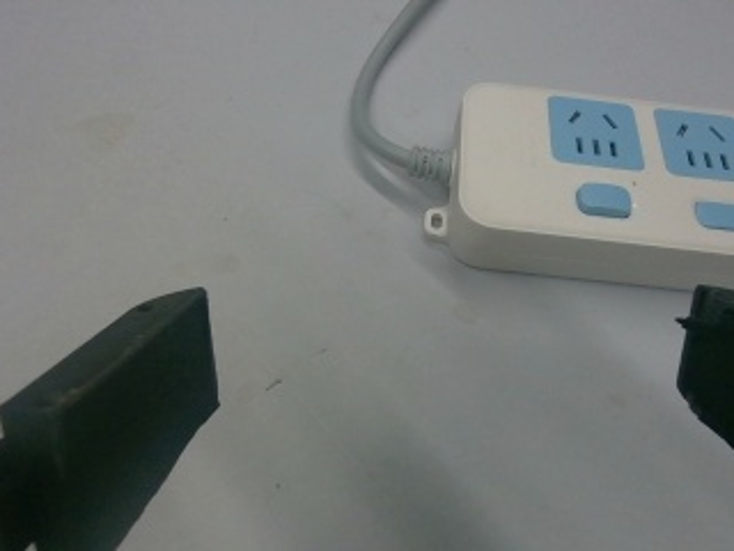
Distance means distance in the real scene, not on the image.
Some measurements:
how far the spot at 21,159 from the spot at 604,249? 22.8 cm
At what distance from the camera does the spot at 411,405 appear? 16.2 cm
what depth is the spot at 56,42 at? 24.7 cm
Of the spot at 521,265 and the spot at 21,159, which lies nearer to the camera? The spot at 521,265
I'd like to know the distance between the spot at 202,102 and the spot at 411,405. 16.3 cm
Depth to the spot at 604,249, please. 16.3 cm
